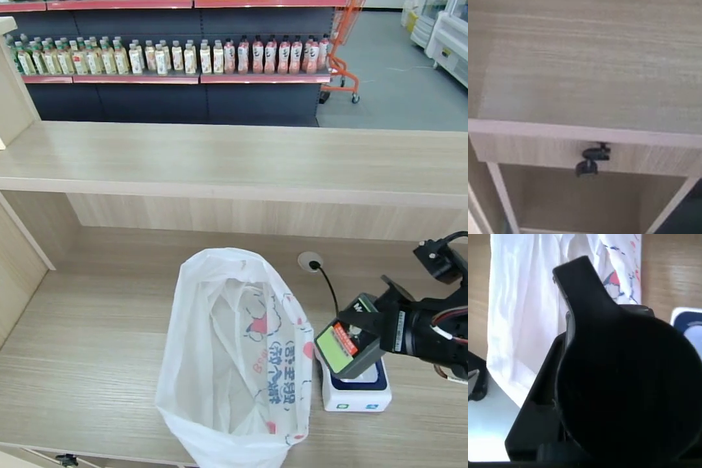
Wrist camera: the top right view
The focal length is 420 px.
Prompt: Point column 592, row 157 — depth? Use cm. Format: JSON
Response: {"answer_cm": 44.8}

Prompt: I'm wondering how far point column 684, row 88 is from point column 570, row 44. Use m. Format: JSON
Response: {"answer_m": 0.124}

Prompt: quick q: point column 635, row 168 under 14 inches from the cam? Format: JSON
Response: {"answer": false}

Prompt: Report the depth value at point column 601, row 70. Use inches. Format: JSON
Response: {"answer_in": 16.9}

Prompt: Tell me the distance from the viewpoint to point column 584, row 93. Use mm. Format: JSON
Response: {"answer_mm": 414}

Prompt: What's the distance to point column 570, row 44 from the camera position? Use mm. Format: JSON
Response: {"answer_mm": 441}

